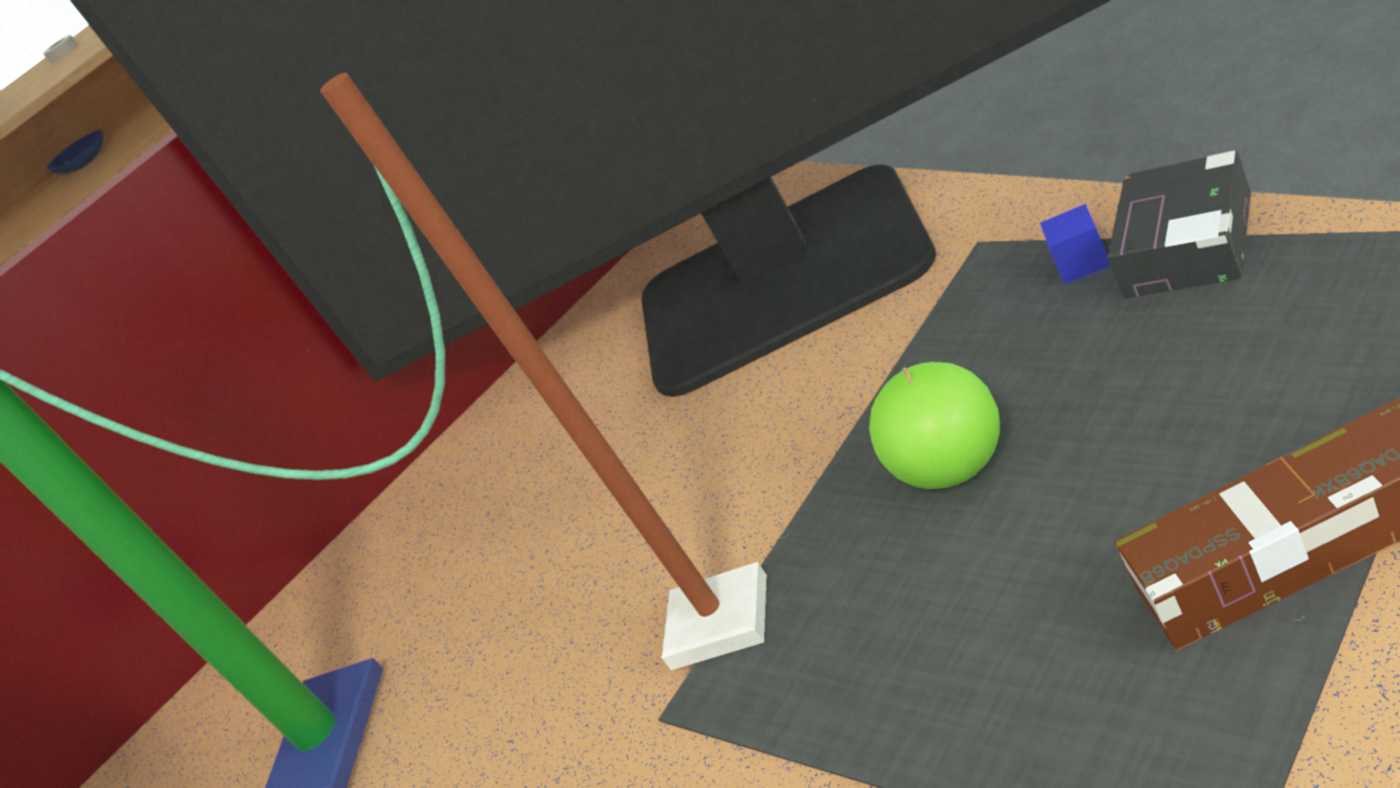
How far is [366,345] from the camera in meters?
1.057

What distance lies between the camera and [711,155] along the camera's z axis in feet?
3.291

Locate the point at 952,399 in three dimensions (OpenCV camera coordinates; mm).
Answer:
(135, 3, 772)

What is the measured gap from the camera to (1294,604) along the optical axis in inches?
25.38

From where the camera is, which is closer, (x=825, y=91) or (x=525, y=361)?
(x=525, y=361)

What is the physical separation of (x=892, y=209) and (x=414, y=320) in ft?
1.170

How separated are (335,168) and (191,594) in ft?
1.029

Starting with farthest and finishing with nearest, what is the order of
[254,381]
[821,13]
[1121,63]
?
[1121,63] > [254,381] > [821,13]

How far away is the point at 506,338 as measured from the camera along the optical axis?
693mm

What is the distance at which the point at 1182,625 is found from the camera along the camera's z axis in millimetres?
647

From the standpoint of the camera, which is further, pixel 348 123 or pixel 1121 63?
pixel 1121 63

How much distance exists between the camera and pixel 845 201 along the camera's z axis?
109.1 centimetres

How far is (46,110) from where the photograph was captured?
2451 mm

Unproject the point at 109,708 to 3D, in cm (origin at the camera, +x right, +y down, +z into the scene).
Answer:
(-41.5, 22.1, 101.5)

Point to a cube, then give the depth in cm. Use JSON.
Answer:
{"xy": [1075, 244], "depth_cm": 88.1}

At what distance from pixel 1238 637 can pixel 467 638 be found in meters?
0.482

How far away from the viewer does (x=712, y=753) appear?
0.749 meters

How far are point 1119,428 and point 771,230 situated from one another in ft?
1.149
